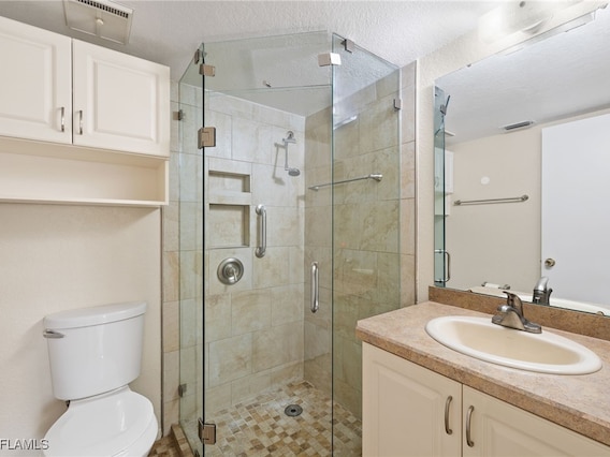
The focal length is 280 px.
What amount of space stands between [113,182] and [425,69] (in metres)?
1.98

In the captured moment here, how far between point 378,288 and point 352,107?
3.77ft

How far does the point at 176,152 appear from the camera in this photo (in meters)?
1.86

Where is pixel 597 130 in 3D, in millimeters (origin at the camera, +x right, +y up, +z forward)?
(1146, 384, 1055)

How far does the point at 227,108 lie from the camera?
5.82ft

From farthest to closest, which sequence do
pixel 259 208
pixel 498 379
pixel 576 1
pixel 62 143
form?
pixel 259 208
pixel 62 143
pixel 576 1
pixel 498 379

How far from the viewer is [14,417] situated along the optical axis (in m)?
1.51

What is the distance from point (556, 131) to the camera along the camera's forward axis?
3.78ft

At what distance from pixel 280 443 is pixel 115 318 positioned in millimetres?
1204

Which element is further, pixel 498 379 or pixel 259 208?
pixel 259 208

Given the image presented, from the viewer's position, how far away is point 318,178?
75.3 inches

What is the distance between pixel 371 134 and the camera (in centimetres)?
180

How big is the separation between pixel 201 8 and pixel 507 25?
1405mm

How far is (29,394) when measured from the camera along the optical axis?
154cm

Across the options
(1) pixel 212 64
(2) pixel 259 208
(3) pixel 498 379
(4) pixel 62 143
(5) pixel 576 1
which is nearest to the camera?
(3) pixel 498 379

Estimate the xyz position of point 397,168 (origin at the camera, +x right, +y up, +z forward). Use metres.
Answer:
(0.59, 0.37, 1.75)

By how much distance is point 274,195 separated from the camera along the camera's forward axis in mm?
1965

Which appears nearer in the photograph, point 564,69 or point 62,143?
point 564,69

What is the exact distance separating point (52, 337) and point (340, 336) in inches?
60.2

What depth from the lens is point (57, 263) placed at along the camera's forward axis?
1.60 m

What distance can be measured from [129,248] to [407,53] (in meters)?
2.02

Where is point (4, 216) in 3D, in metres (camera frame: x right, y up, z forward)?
(-1.48, 0.06, 1.48)
